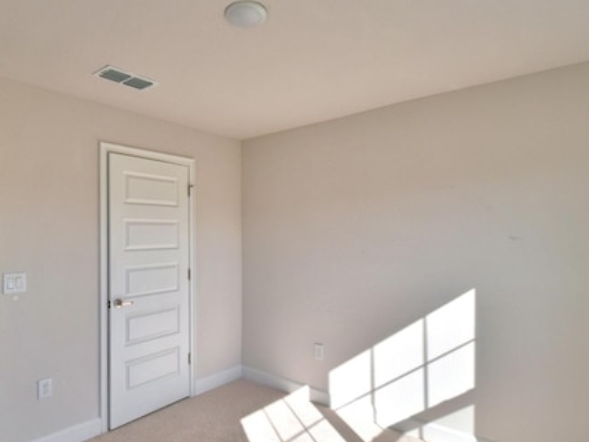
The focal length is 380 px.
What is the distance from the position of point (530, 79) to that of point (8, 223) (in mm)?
3397

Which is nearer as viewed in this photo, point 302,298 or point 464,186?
point 464,186

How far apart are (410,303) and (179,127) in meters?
2.44

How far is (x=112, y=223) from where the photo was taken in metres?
2.82

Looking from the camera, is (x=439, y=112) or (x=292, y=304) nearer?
(x=439, y=112)

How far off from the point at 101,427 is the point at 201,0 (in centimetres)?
289

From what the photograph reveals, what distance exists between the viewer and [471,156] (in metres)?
2.80

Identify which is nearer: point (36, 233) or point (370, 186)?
point (36, 233)

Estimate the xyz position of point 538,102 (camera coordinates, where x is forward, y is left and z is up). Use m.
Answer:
(2.59, -1.47, 0.72)

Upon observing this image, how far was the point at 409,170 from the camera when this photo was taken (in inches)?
119

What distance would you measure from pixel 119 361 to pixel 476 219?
9.21 feet

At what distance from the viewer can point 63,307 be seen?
2508mm

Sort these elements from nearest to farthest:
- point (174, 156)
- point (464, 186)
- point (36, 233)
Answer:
point (36, 233), point (464, 186), point (174, 156)

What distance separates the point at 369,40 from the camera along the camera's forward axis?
6.78 ft

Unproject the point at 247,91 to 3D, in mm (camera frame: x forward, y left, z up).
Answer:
(2673, 343, 896)

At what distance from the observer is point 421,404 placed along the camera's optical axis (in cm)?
291

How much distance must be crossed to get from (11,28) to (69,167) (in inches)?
41.2

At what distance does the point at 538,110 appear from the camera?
8.49 ft

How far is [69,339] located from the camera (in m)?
2.53

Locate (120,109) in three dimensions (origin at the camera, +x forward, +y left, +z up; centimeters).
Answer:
(292, 139, 88)

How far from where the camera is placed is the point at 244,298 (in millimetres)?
3963

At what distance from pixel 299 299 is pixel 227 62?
2175 mm

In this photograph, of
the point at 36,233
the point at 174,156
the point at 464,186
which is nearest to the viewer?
the point at 36,233
